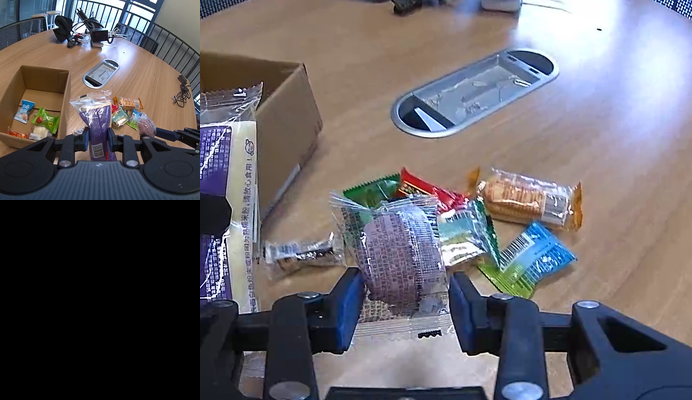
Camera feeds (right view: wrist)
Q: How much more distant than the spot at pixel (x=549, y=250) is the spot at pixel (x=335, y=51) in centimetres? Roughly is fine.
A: 23
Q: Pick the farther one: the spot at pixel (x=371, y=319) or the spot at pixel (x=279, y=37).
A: spot at pixel (x=279, y=37)
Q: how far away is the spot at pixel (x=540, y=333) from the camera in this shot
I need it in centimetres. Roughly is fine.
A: 8
